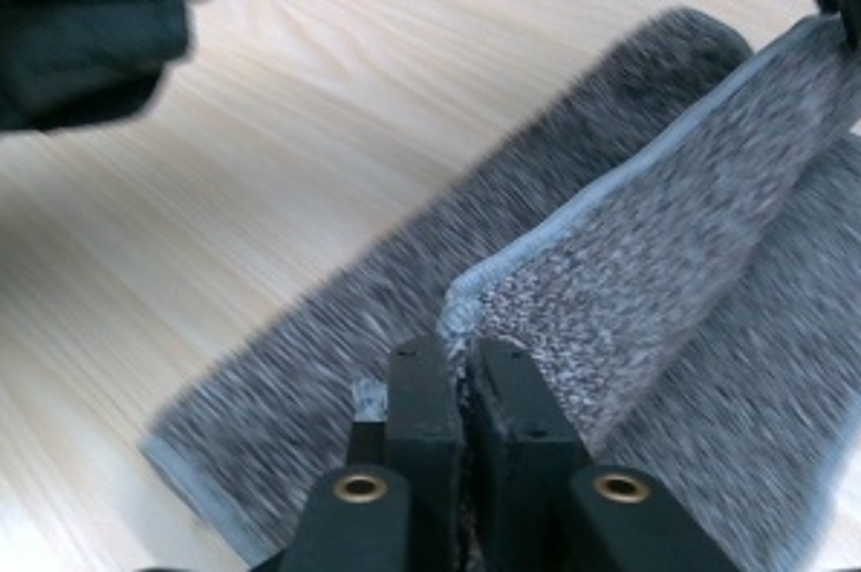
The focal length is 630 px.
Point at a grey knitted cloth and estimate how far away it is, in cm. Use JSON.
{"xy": [741, 304], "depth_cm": 19.9}
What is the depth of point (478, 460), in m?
0.089
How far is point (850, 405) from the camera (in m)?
0.183
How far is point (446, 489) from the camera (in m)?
0.079
